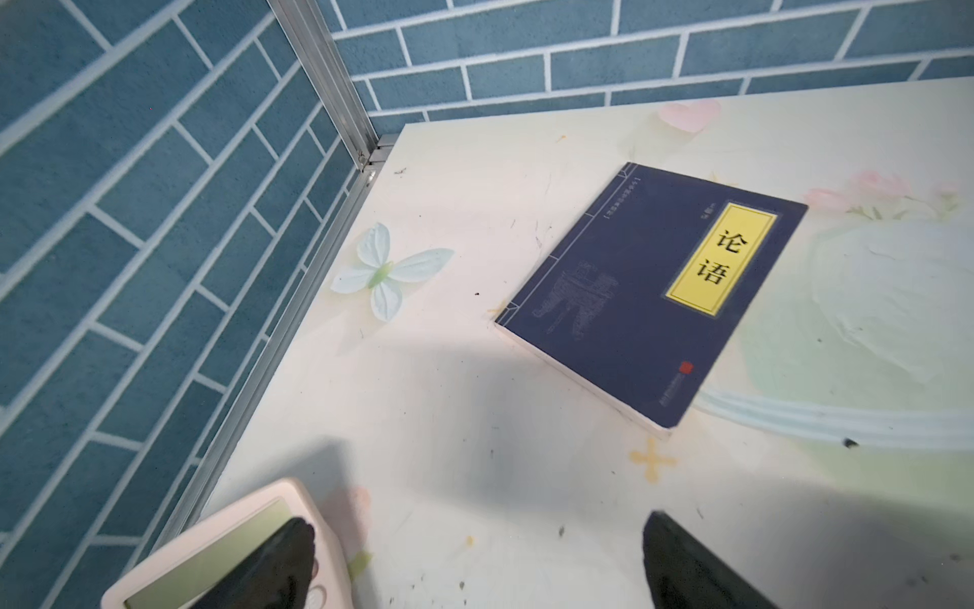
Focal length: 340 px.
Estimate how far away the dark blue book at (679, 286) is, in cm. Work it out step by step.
Real size ~ 12.8 cm
Opposite edges: (579, 219), (736, 324)
Size in pixels = sqrt((736 - 579)**2 + (324 - 219)**2) = 189 px
Depth = focal length * real size / size in pixels = 340 * 12.8 / 189 = 23.0 cm
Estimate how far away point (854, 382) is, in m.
0.186
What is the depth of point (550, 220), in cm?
29.3
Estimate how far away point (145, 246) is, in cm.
26.0
